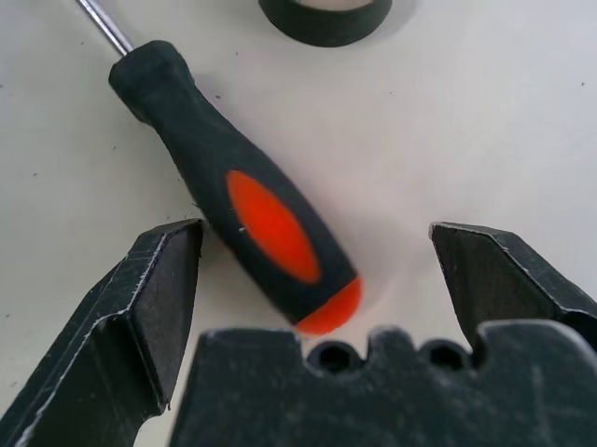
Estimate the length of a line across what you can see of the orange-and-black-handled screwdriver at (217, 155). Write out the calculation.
Real span ~ 2.0 cm
Opposite edges: (185, 181), (243, 136)
Apparent span = sqrt((243 - 185)**2 + (181 - 136)**2) = 73 px
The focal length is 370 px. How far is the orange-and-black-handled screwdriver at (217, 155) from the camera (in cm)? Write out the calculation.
Depth = focal length * real span / apparent span = 370 * 2.0 / 73 = 10.1 cm
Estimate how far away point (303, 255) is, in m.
0.098
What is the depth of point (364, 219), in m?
0.107
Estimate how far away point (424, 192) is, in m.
0.113
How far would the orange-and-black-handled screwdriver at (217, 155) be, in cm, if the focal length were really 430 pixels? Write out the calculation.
Depth = focal length * real span / apparent span = 430 * 2.0 / 73 = 11.8 cm
